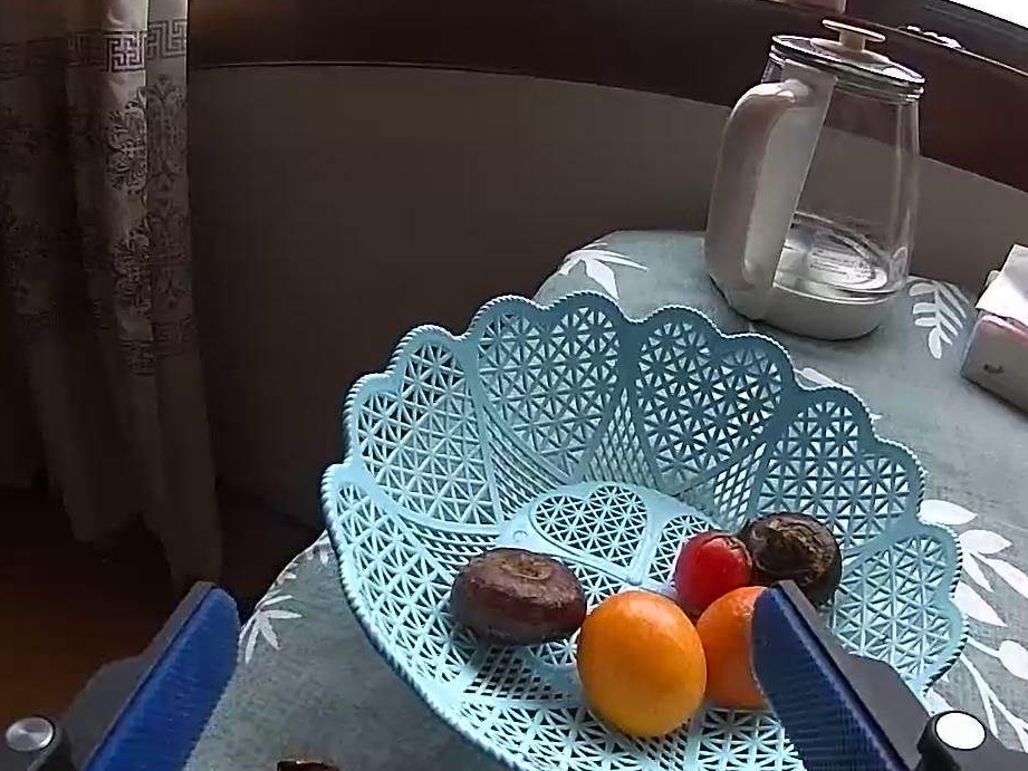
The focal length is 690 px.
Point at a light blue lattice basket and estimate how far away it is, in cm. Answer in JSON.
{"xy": [607, 387], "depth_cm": 29.3}
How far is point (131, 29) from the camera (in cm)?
63.9
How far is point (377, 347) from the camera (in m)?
0.892
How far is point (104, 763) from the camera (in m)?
0.066
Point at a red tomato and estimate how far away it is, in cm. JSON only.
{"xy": [710, 566], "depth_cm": 21.9}
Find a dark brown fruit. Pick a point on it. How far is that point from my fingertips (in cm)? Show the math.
Where the fingertips would meet: at (488, 583), depth ≈ 13.1 cm
Dark brown fruit: at (519, 593), depth ≈ 19.9 cm
Forward = object depth − fingertip depth = 19.9 − 13.1 = 6.8 cm
Right of the fingertips ≈ 0.9 cm
Down from the fingertips ≈ 2.1 cm
Distance = √(forward² + right² + down²) = √(6.8² + 0.9² + 2.1²) = 7.2 cm
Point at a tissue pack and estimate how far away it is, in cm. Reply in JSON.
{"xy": [1027, 354], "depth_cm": 35.2}
